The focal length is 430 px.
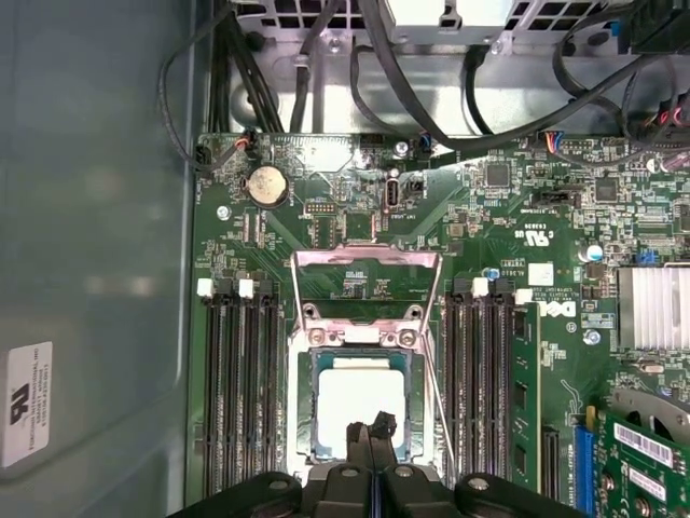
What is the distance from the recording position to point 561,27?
237 mm

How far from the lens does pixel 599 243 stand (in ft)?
0.74

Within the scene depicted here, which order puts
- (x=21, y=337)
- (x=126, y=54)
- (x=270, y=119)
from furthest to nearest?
(x=270, y=119) → (x=126, y=54) → (x=21, y=337)

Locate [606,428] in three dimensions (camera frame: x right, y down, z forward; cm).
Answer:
(12.4, 7.8, 20.0)

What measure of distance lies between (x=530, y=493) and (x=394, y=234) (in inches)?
5.89

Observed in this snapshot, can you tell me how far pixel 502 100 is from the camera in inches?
9.64

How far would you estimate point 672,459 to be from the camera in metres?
0.16

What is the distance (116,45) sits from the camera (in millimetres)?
157

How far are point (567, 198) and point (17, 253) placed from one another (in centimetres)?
22.9

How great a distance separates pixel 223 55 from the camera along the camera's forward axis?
249 millimetres

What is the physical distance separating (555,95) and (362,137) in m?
0.12

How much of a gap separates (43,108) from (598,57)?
0.28 meters

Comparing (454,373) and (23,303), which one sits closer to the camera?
(23,303)

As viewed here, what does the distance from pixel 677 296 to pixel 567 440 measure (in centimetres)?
9.3

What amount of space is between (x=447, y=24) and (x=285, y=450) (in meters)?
0.21

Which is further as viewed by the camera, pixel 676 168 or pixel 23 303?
pixel 676 168

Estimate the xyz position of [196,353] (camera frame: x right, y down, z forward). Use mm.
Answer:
(-77, 47, 225)

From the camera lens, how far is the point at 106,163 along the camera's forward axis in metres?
0.15

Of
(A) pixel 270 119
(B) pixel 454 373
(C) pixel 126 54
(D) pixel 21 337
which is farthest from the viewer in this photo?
(A) pixel 270 119

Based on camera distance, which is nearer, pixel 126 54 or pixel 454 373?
pixel 126 54

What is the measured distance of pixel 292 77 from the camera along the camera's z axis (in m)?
0.25

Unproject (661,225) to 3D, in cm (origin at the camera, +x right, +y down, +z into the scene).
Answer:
(17.1, -2.1, 22.7)

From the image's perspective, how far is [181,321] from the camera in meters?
0.22
